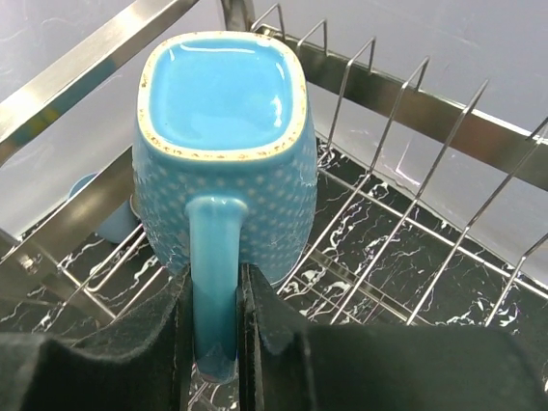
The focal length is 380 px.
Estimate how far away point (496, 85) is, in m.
0.40
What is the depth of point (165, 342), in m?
0.07
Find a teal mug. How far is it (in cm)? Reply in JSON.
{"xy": [225, 147], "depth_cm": 11.1}
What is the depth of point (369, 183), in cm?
60.3
